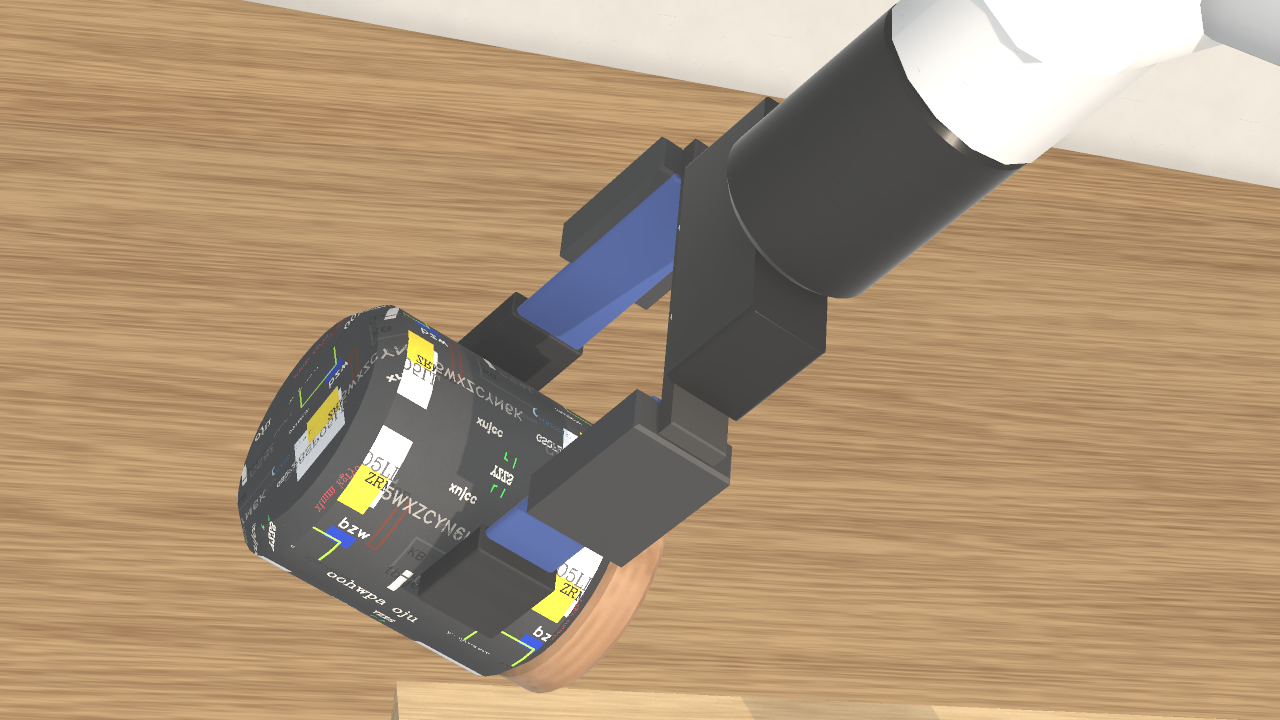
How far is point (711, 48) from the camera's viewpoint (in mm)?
3959

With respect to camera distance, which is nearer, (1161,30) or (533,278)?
(1161,30)

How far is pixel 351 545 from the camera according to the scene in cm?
81.8

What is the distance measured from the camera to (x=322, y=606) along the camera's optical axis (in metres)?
2.878

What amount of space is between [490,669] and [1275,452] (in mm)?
2647

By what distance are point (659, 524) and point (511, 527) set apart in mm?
45

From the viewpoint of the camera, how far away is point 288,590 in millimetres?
2892

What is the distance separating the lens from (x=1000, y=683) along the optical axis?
2.935m

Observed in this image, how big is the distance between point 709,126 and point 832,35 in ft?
0.689

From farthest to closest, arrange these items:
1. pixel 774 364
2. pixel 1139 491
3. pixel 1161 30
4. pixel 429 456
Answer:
pixel 1139 491, pixel 429 456, pixel 774 364, pixel 1161 30

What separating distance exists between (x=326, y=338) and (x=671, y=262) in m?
0.103

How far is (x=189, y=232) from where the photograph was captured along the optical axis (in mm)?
3450

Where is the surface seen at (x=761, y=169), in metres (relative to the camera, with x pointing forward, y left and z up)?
(0.749, -0.030, 0.048)

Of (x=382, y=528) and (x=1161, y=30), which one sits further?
(x=382, y=528)

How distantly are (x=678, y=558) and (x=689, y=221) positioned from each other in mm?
2252

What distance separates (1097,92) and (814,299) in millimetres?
96

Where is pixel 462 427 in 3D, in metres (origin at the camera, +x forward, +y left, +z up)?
(0.822, 0.049, -0.019)

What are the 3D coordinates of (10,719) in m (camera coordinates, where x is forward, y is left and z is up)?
(2.668, 0.560, -0.320)

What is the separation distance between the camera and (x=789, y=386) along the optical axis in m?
3.356

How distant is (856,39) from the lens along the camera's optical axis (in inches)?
29.15

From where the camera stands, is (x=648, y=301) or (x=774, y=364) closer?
(x=774, y=364)

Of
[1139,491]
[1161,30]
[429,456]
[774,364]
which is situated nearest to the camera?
[1161,30]

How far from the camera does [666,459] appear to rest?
2.496 feet
